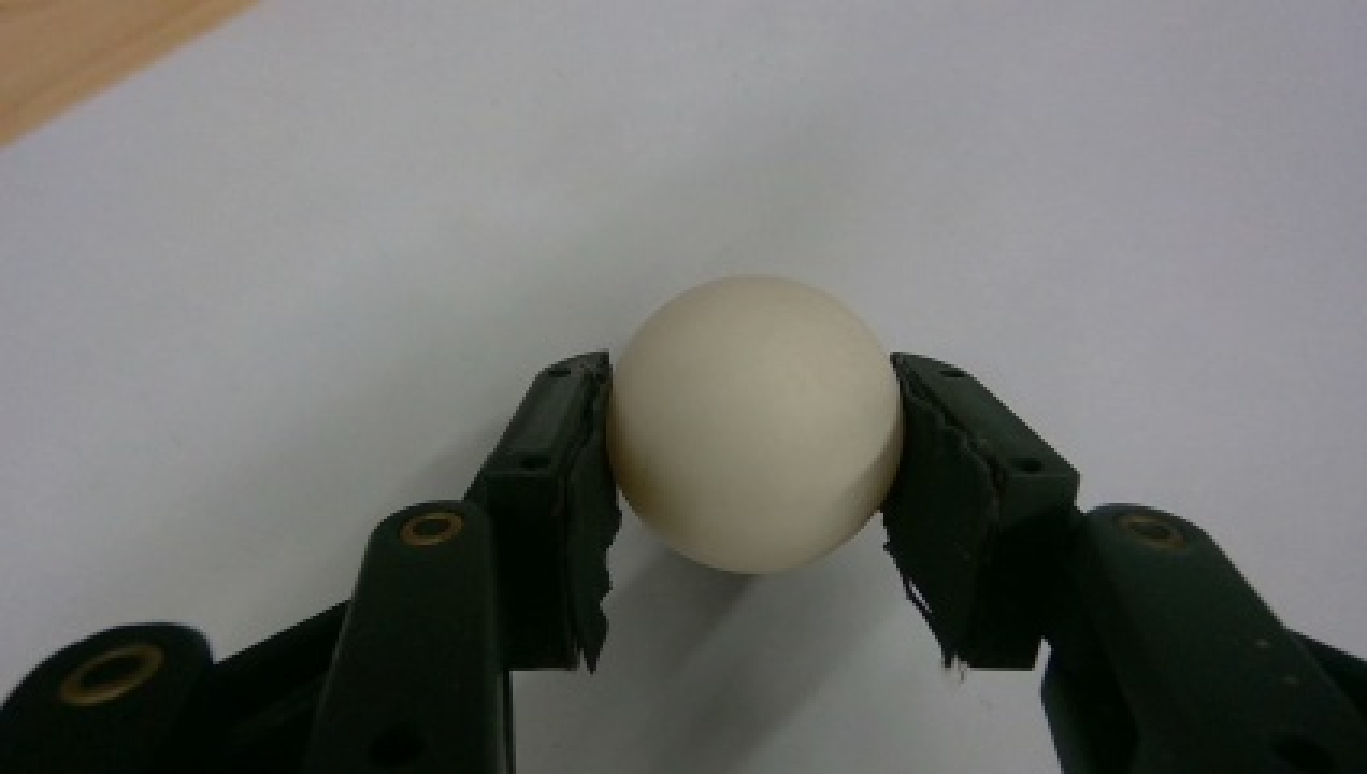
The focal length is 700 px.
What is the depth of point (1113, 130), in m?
0.16
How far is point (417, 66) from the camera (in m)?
0.17
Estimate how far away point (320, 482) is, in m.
0.14
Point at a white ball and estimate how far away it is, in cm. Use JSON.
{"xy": [756, 404], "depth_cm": 7.2}
